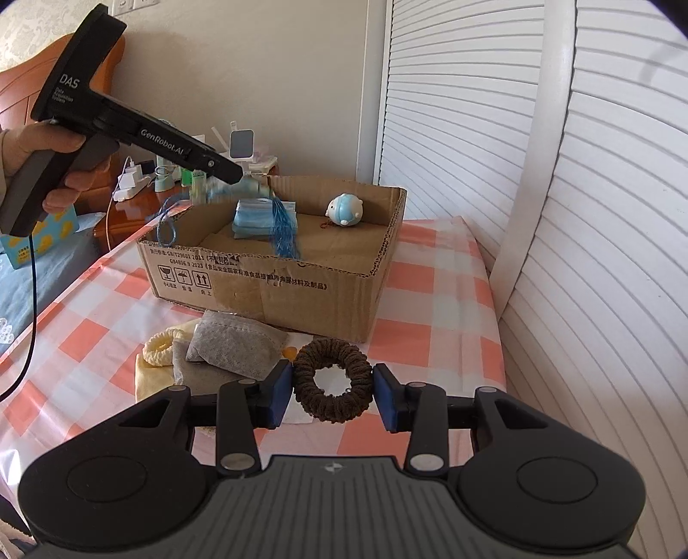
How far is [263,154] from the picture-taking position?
0.904m

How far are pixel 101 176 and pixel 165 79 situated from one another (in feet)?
1.224

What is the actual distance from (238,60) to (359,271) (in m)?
0.880

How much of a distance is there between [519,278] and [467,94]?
0.347 metres

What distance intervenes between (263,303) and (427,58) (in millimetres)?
655

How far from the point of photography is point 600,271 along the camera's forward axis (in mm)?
216

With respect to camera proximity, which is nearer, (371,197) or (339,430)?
(339,430)

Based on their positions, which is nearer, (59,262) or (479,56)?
(479,56)

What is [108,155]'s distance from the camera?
16.6 cm

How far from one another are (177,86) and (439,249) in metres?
0.949

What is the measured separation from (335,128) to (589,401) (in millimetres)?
1015

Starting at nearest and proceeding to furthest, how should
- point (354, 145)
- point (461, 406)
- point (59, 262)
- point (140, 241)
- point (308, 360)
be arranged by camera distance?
1. point (461, 406)
2. point (308, 360)
3. point (140, 241)
4. point (59, 262)
5. point (354, 145)

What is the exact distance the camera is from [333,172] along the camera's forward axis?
1.062 meters

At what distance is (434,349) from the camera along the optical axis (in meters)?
0.286

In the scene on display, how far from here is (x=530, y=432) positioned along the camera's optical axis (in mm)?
60

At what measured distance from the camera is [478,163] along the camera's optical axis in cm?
45.9

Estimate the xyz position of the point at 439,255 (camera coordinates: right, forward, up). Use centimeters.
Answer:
(14.5, 42.0, 5.4)

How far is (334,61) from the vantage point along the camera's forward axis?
32.15 inches

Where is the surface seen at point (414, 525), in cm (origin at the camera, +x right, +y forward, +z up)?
(1.3, 4.1, -3.7)

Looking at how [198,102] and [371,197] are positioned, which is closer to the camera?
[371,197]

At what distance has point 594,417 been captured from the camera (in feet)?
0.710

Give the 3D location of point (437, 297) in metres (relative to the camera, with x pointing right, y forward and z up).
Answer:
(0.117, 0.349, -0.002)

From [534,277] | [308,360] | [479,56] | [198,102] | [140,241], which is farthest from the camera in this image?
[198,102]
